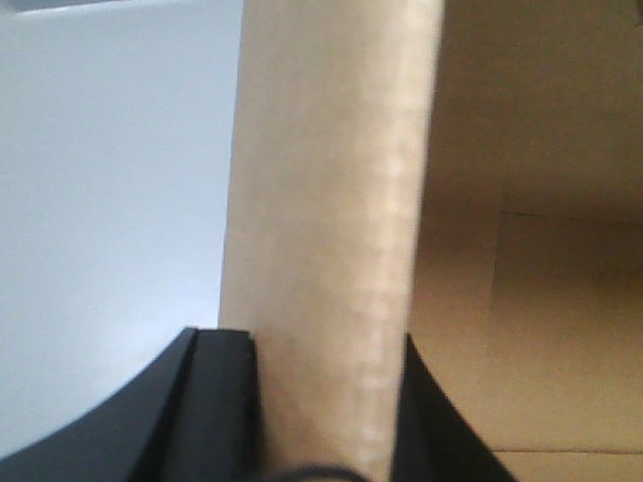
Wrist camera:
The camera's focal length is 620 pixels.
Where along the depth axis is the box @ (x=337, y=149), counting from the camera, in metres? Answer in a sentence.
The depth of the box @ (x=337, y=149) is 0.081 m.
Where along the depth axis is the spot at (x=406, y=65), counting from the camera, in metres? Answer in a sentence.
The depth of the spot at (x=406, y=65) is 0.071 m.
Where along the depth axis is the spot at (x=381, y=202), counting from the camera, in metres? Answer in a sentence.
The depth of the spot at (x=381, y=202) is 0.073 m.
